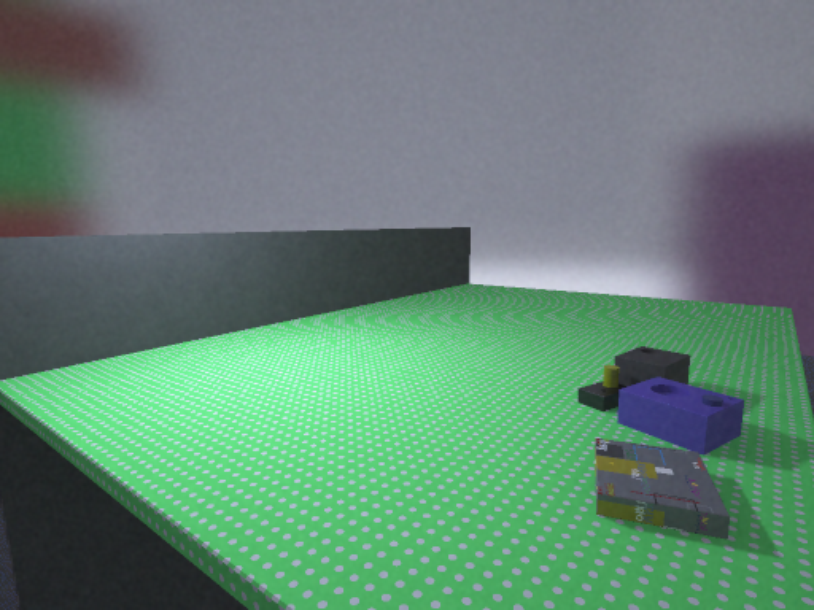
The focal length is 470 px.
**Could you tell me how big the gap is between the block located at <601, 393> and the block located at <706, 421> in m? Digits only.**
0.032

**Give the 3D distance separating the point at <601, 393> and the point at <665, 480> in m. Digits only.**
0.237

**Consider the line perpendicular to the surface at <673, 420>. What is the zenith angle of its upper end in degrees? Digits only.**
90

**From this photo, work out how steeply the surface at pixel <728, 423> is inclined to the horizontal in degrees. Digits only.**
90

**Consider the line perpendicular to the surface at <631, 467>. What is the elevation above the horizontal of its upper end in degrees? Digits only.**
90

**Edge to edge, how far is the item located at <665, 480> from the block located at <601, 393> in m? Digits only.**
0.140

